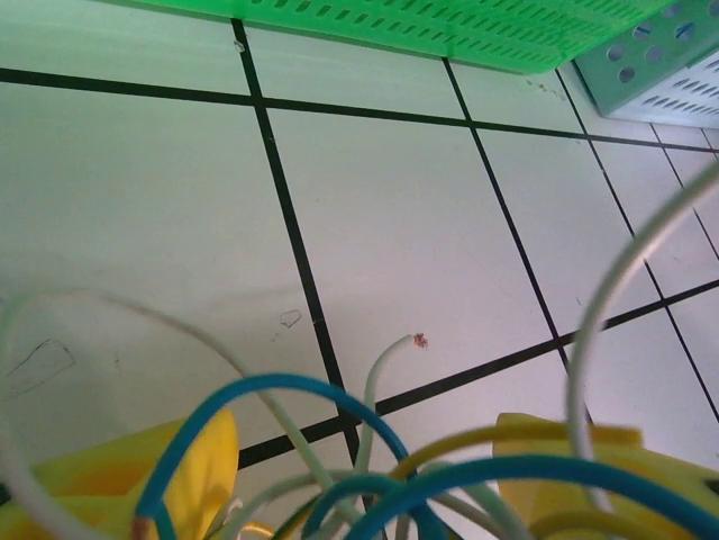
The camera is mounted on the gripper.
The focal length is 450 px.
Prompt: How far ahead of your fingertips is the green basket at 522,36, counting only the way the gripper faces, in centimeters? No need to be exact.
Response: Roughly 14 cm

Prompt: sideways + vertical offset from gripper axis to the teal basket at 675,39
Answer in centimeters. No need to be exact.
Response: 16 cm to the right / 8 cm up

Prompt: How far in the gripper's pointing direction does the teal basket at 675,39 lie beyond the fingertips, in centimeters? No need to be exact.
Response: Roughly 19 cm

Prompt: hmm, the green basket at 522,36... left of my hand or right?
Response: Right

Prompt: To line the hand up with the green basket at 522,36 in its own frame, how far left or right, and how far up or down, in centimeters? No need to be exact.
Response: 7 cm to the right / 8 cm up

